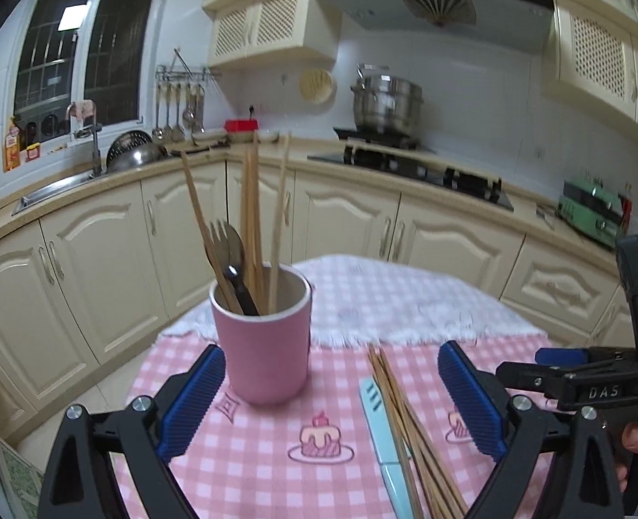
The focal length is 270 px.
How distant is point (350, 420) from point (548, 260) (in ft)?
2.498

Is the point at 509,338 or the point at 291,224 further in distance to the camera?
the point at 291,224

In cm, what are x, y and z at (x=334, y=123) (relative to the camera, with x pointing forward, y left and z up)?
(139.8, -7.8, 76.1)

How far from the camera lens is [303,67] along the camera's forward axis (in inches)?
52.59

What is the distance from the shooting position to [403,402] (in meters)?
0.229

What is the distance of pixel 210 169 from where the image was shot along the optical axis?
109.4 cm

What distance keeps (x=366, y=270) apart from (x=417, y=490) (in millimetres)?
345

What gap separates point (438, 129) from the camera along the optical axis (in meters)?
1.128

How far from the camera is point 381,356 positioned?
11.25 inches

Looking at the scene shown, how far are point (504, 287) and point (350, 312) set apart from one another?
635mm

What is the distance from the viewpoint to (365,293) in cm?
39.6

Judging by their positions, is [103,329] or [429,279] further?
[103,329]

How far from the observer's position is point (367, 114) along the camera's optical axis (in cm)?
94.6

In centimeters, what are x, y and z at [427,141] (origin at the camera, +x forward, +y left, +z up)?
(118.2, -52.4, 58.4)

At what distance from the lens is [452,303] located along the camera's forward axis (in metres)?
0.383

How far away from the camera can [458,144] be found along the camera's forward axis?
3.616 feet

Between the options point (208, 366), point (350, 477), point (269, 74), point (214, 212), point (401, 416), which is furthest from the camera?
point (269, 74)

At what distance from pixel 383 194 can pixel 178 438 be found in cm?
84.9

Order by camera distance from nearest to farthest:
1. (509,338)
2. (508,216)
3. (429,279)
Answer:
1. (509,338)
2. (429,279)
3. (508,216)

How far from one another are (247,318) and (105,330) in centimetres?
108.3

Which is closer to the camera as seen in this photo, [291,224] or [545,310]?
[545,310]

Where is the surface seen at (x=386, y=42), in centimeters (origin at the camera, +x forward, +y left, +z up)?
(104.9, -32.9, 112.6)

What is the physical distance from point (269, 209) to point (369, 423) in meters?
1.006
